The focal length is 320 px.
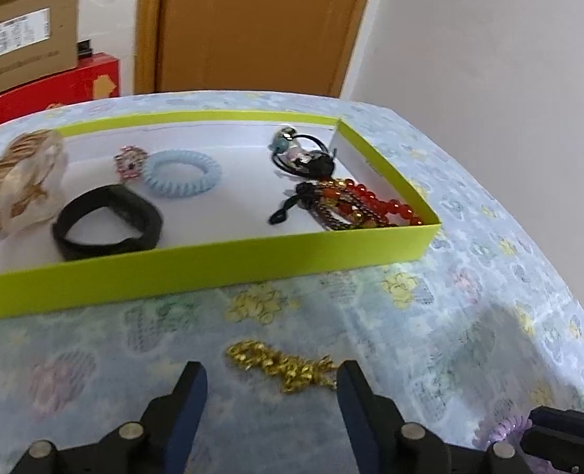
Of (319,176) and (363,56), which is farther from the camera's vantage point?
(363,56)

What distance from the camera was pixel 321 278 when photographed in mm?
174

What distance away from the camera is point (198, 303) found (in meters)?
0.145

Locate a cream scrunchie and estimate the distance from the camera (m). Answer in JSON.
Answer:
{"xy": [20, 183], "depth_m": 0.125}

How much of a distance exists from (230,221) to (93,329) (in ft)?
0.329

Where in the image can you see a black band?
(107,221)

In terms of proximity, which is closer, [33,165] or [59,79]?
[33,165]

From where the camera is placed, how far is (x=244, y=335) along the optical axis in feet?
0.451

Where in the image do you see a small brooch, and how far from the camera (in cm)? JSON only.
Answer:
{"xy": [128, 164], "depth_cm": 19.9}

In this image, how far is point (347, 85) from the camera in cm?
137.6

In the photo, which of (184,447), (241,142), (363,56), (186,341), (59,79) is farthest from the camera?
(363,56)

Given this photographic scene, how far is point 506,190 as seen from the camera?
99.9 cm

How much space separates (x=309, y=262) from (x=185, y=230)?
7.2 centimetres

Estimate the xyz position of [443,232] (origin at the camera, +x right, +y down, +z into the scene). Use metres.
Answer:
(0.124, -0.007, 0.244)

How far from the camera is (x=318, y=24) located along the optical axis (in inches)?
40.86

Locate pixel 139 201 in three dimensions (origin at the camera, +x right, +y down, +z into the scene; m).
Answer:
(-0.082, -0.021, 0.161)

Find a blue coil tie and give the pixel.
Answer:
(181,173)

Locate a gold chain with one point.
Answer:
(283, 365)

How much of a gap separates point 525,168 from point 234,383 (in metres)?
1.214

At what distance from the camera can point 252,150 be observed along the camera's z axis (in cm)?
26.3

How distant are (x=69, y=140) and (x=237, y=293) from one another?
183 millimetres

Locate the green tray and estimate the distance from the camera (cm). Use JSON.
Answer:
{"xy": [191, 266], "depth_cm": 13.5}

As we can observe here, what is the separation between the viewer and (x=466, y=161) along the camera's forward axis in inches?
43.19
